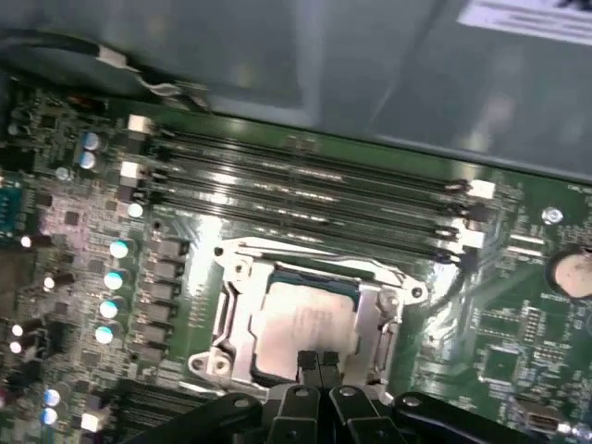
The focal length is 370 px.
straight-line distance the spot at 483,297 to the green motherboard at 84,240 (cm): 19.1
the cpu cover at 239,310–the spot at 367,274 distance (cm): 6.1
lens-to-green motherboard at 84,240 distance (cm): 17.7
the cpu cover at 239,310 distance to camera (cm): 16.8
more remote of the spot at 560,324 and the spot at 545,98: spot at 560,324
